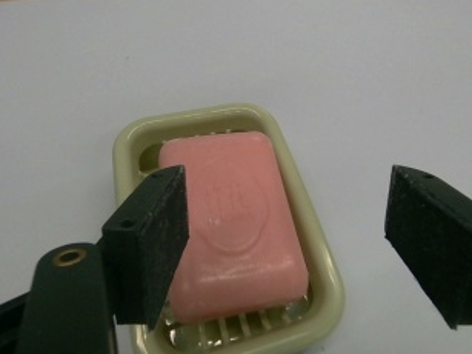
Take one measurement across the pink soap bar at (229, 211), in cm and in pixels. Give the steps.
Actual size ≈ 7.5 cm
Opposite edges: (220, 134), (241, 311)
Apparent size = sqrt((241 - 220)^2 + (311 - 134)^2) = 178 px
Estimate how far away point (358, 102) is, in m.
0.233
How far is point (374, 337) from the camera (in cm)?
15.5
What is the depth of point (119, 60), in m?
0.235
